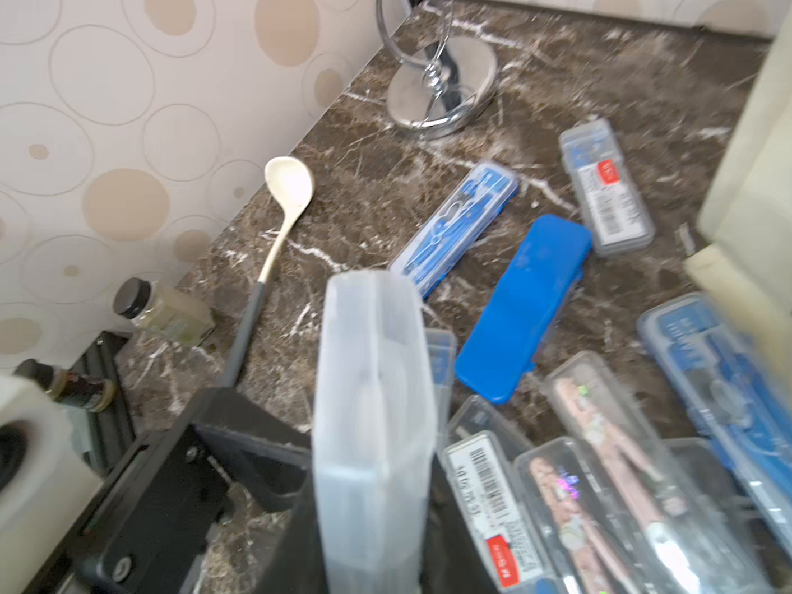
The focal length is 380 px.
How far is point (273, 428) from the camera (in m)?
0.16
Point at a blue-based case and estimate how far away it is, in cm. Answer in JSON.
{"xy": [741, 415], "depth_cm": 23.0}
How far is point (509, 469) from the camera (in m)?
0.25
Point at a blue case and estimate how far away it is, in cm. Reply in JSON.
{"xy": [535, 284], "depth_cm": 31.7}
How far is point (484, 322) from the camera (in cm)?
32.4
